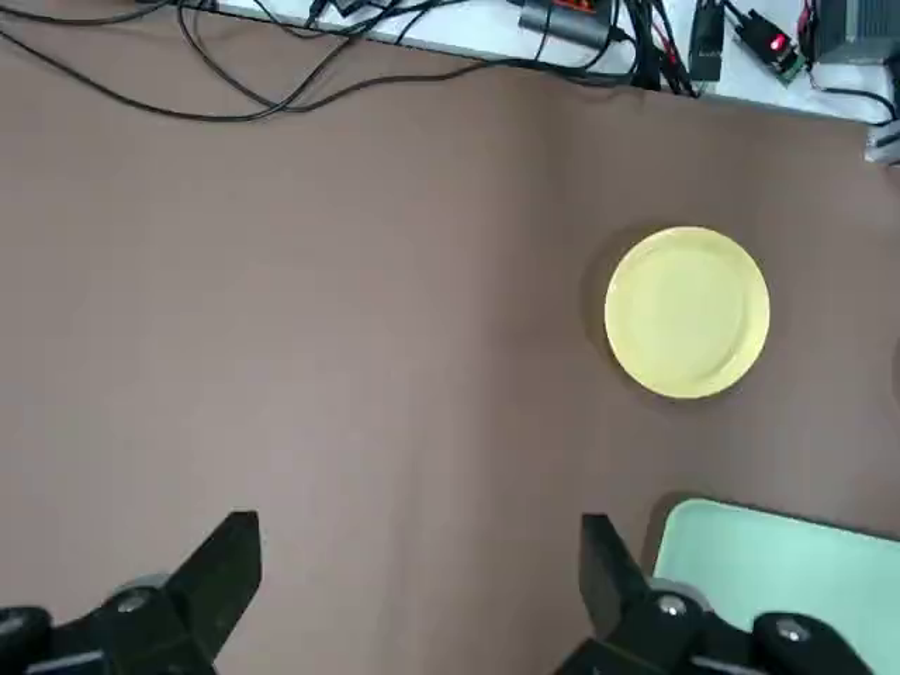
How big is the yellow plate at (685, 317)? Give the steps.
Actual size ~ 18.6 cm
Edges: (686, 227), (686, 397)
Apparent size = 397 - 227 = 170 px
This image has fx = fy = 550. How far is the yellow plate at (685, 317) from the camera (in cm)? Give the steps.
Depth = focal length * actual size / apparent size = 550 * 18.6 / 170 = 60.2 cm
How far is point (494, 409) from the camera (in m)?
0.60
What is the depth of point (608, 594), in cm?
11.1
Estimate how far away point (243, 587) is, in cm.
13.1
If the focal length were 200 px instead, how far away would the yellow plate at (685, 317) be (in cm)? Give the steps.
Depth = focal length * actual size / apparent size = 200 * 18.6 / 170 = 21.9 cm
